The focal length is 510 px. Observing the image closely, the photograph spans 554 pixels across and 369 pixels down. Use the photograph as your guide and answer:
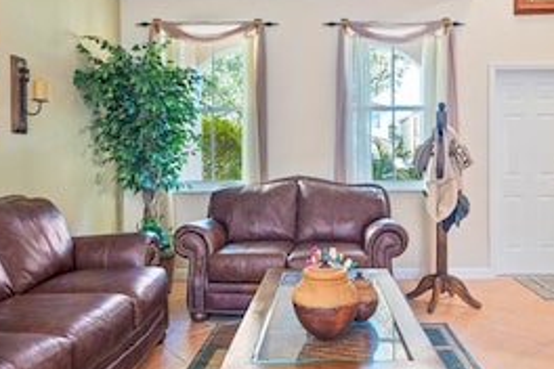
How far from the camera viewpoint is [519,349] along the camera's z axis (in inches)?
115

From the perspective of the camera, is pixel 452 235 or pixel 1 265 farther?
pixel 452 235

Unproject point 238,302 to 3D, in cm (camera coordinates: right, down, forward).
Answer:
(-24, 83, 369)

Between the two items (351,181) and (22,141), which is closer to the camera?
(22,141)

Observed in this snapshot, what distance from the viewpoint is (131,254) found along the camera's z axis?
10.5ft

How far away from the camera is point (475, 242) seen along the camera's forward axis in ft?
15.2

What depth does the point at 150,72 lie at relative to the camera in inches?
162

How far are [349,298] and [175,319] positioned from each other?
2.26 meters

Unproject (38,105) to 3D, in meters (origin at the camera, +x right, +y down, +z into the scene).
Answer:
(-1.60, -0.55, 3.69)

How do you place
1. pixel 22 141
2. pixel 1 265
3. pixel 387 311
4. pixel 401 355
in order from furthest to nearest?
pixel 22 141
pixel 1 265
pixel 387 311
pixel 401 355

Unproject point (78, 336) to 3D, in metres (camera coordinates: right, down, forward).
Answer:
(-0.76, 0.60, 2.15)

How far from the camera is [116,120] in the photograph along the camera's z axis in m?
4.21

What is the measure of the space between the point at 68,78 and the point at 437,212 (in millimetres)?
3055

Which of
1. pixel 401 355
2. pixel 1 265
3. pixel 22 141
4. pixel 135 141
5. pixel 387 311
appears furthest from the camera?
pixel 135 141

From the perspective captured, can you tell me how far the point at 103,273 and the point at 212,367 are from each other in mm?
805

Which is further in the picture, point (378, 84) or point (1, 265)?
point (378, 84)

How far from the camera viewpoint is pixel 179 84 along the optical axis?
4.21m

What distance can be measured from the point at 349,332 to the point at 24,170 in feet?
8.57

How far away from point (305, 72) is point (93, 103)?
6.11ft

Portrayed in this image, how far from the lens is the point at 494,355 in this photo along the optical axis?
9.34 ft

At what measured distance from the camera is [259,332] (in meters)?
2.00

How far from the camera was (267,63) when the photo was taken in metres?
4.81

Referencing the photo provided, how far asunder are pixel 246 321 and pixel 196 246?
5.58ft
